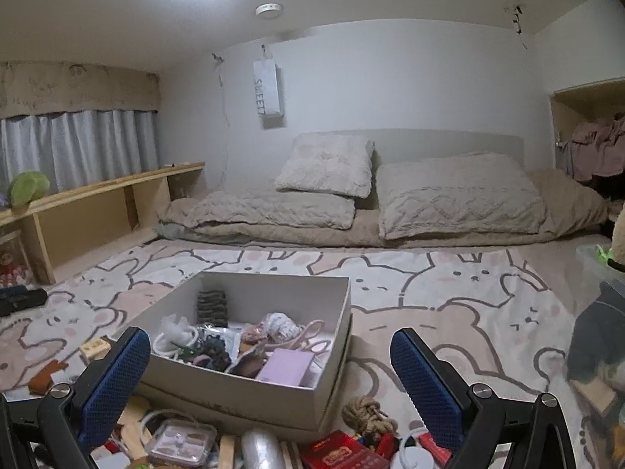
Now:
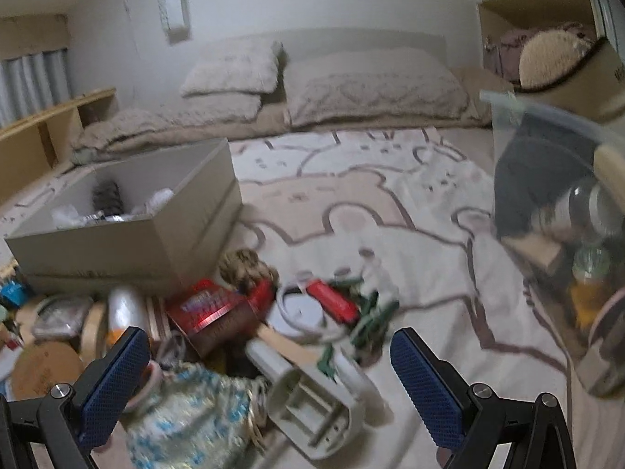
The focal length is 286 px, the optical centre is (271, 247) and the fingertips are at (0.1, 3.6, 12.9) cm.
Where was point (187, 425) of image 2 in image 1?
out of view
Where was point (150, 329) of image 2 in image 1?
out of view
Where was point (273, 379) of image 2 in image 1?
out of view
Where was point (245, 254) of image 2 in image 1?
[373, 408]
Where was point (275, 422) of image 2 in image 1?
out of view
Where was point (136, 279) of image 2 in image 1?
[273, 425]
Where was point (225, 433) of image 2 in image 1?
out of view
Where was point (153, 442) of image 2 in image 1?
out of view
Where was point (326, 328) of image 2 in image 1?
out of view
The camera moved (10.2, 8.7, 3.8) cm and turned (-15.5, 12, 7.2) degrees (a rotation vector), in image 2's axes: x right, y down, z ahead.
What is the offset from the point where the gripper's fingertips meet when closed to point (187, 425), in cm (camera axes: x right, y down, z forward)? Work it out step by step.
Same point in image 1: out of view, so can't triangulate
Estimated depth ≈ 16.7 cm
Right of the camera ≈ -6.0 cm
Down from the camera ≈ 12.6 cm
From the fingertips = (right, down, depth) − fingertips = (-6.0, 12.6, 16.7) − (0.1, 3.6, 12.9) = (-6.1, 9.0, 3.8) cm
Between the fingers? no
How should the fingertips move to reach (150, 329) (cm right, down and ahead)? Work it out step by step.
Same point in image 1: out of view, so can't triangulate
Estimated depth ≈ 24.5 cm
Right of the camera ≈ -11.4 cm
Down from the camera ≈ 7.7 cm
From the fingertips = (right, down, depth) − fingertips = (-11.4, 7.7, 24.5) − (0.1, 3.6, 12.9) = (-11.5, 4.1, 11.6) cm
Between the fingers? no
